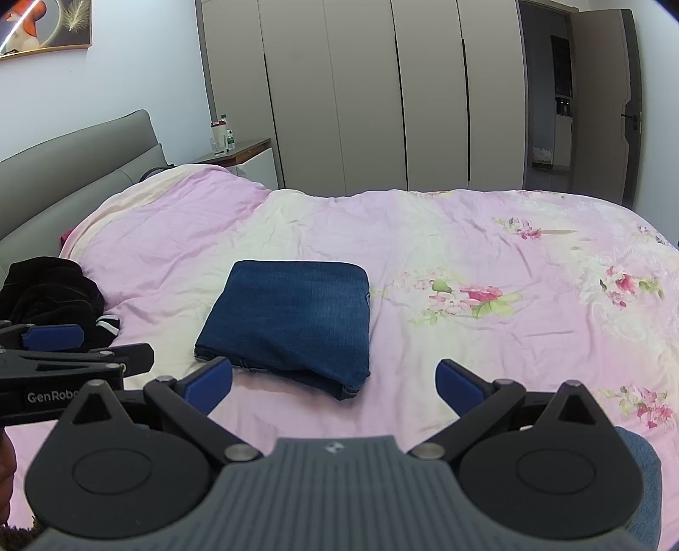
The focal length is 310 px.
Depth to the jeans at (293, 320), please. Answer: 47.8 cm.
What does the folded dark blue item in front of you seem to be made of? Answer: It seems to be made of denim.
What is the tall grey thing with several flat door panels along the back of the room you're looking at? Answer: It looks like a built-in wardrobe.
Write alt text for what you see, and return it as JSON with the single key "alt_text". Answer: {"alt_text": "A gripper in front of a bed with a pink and cream floral cover, with folded denim lying on it and tall wardrobe doors behind."}
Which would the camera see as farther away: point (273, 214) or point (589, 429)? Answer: Farther: point (273, 214)
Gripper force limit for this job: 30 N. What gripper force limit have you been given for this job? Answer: My gripper force limit for this job is 30 N.
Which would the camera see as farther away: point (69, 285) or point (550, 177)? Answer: I'd go with point (550, 177).
